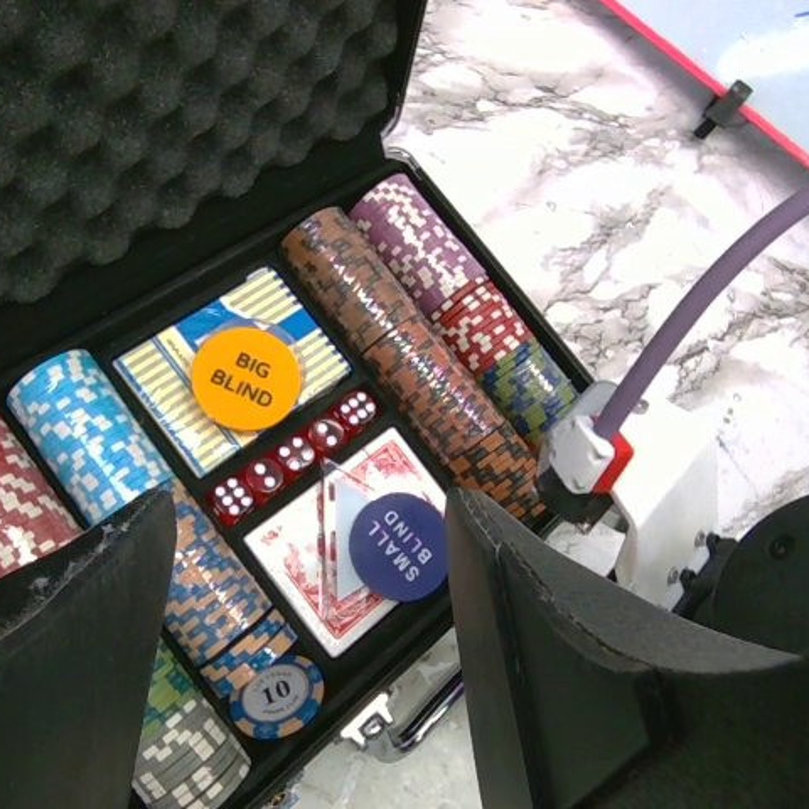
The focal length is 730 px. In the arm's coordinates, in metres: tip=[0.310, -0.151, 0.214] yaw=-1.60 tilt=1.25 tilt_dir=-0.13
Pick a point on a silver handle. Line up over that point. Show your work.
Silver handle: at (385, 740)
Spot straight below the gripper: (219, 593)
Offset right in the picture ≈ 0.082 m
Offset up in the picture ≈ -0.058 m
Picture right, in the arm's axes = (cos(yaw), sin(yaw)) = (cos(-1.60), sin(-1.60)) = (-0.029, -1.000)
Picture up, in the arm's axes = (-sin(yaw), cos(yaw)) = (1.000, -0.029)
Move = offset right × picture right + offset up × picture up = 0.082 × (-0.029, -1.000) + (-0.058) × (1.000, -0.029) = (-0.060, -0.080) m
Goal = tip + move = (0.310, -0.151) + (-0.060, -0.080) = (0.250, -0.231) m
Length of the move = √((-0.060)² + (-0.080)²) = 0.100 m
Lined up already (within 0.02 m)? 0.100 ≥ 0.02, so no
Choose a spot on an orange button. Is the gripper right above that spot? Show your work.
Orange button: at (245, 371)
Spot straight below the gripper: (219, 593)
Offset right in the picture ≈ 0.007 m
Offset up in the picture ≈ 0.097 m
Picture right, in the arm's axes = (cos(yaw), sin(yaw)) = (cos(-1.60), sin(-1.60)) = (-0.029, -1.000)
Picture up, in the arm's axes = (-sin(yaw), cos(yaw)) = (1.000, -0.029)
Move = offset right × picture right + offset up × picture up = 0.007 × (-0.029, -1.000) + 0.097 × (1.000, -0.029) = (0.097, -0.010) m
Goal = tip + move = (0.310, -0.151) + (0.097, -0.010) = (0.407, -0.161) m
Length of the move = √(0.097² + (-0.010)²) = 0.098 m
Lined up (within 0.02 m)? 0.098 ≥ 0.02, so no
